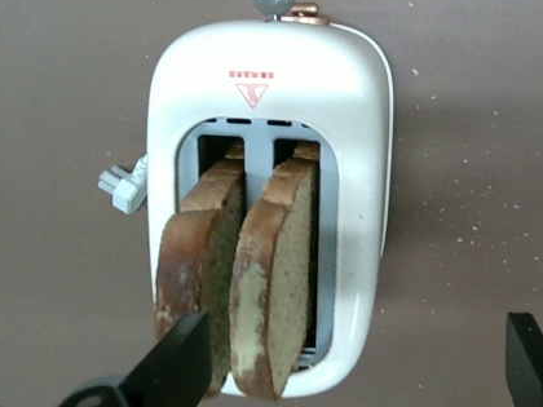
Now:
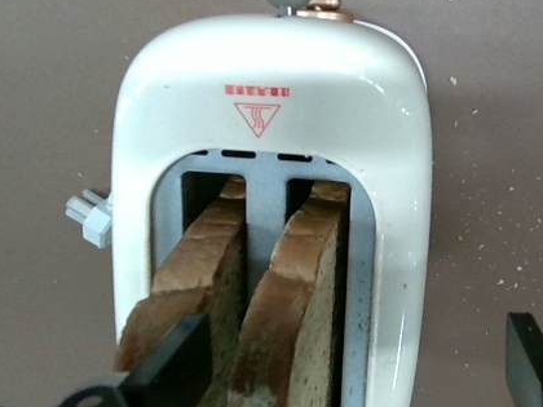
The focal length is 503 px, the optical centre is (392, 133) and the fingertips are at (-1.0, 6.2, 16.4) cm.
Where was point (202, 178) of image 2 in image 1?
[212, 142]
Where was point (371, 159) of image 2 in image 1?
[336, 124]
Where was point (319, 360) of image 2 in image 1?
[298, 267]
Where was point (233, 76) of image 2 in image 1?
[234, 65]
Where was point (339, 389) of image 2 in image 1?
[315, 305]
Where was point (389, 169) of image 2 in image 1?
[350, 132]
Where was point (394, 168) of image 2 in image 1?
[351, 129]
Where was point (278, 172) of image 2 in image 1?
[267, 134]
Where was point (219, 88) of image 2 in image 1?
[224, 73]
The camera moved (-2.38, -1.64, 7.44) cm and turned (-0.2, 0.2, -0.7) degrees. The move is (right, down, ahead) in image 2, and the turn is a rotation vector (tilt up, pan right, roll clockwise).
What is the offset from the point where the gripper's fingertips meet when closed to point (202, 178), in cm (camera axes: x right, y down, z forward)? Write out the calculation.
Same point in image 1: (212, 142)
Lens distortion: small
Corrected for the turn = (212, 142) rotated by (0.2, -0.2, 0.7) degrees = (210, 138)
Disparity in y = 138 - 178 = -40 px
Pixels from centre = 138 - 133 = 5 px
Depth = (focal length × move down - pixels from centre × move ahead) / disparity = (503 × (-1.64) - 5 × 7.44) / (-40) = (-824.92 - 37.2) / (-40) = -862.12 / (-40) = 21.6 cm
Right of the camera = (x - centre x) × depth / focal length = (202 - 392) × 21.6 / 503 = -8.2 cm
Down from the camera = (y - centre y) × depth / focal length = (178 - 133) × 21.6 / 503 = 1.9 cm
Offset = (right, down, depth) - fingertips = (-8.2, 1.9, 21.6) - (-1.0, 6.2, 16.4) = (-7.2, -4.3, 5.2) cm
If I closed now, would that point be between the fingertips? no
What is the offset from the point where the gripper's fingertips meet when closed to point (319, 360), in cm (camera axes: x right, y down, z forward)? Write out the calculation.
Same point in image 1: (298, 267)
Lens distortion: small
Corrected for the turn = (298, 267) rotated by (0.2, -0.2, 0.7) degrees = (295, 264)
Disparity in y = 264 - 360 = -96 px
Pixels from centre = 264 - 133 = 131 px
Depth = (focal length × move down - pixels from centre × move ahead) / disparity = (503 × (-1.64) - 131 × 7.44) / (-96) = (-824.92 - 974.64) / (-96) = -1799.56 / (-96) = 18.7 cm
Right of the camera = (x - centre x) × depth / focal length = (319 - 392) × 18.7 / 503 = -2.7 cm
Down from the camera = (y - centre y) × depth / focal length = (360 - 133) × 18.7 / 503 = 8.4 cm
Offset = (right, down, depth) - fingertips = (-2.7, 8.4, 18.7) - (-1.0, 6.2, 16.4) = (-1.7, 2.2, 2.3) cm
If I closed now, would that point be between the fingertips? no
